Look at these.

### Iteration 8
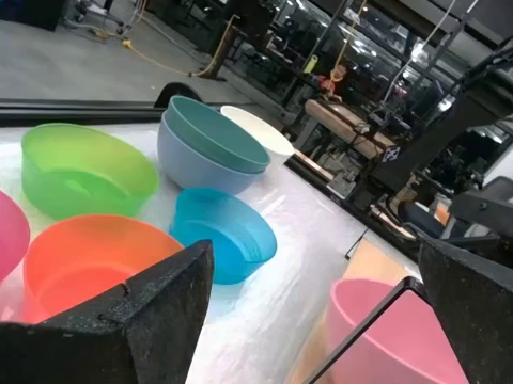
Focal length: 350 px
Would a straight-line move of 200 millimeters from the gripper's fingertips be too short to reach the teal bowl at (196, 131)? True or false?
True.
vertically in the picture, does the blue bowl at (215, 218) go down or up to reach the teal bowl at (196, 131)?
Up.
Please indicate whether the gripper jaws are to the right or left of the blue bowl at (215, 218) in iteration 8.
Right.

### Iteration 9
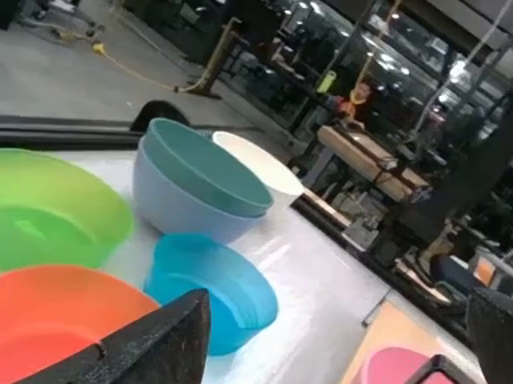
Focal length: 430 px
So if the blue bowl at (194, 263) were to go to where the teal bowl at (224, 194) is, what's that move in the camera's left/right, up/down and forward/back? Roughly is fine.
Right 29 millimeters / up 63 millimeters / back 8 millimeters.
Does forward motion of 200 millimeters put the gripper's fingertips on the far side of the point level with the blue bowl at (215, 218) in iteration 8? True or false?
False.
